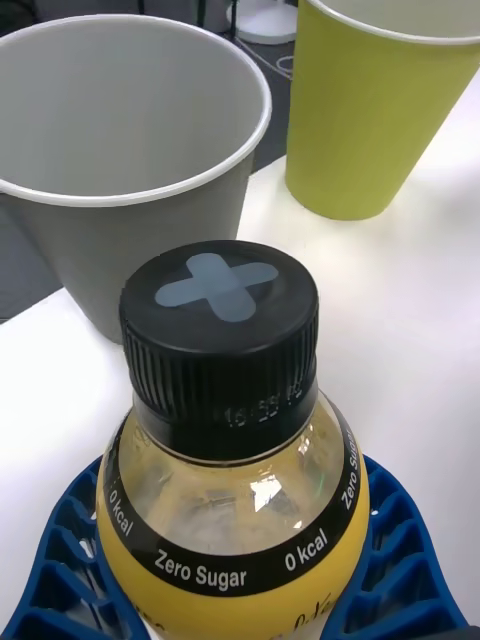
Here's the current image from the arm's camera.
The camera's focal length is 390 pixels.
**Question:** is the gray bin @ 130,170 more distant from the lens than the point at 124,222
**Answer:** yes

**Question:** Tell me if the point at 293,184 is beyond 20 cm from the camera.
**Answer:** yes

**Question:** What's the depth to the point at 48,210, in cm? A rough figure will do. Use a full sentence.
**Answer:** Relative to the camera, the point at 48,210 sits at a depth of 21 cm.

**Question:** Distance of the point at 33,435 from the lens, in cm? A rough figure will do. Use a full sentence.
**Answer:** The range from the camera to the point at 33,435 is 36 cm.

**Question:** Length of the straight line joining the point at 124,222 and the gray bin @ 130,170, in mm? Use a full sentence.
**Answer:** From the point at 124,222 to the gray bin @ 130,170 it is 213 mm.

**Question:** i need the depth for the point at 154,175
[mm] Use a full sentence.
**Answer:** Looking through the camera, the point at 154,175 is about 411 mm away.

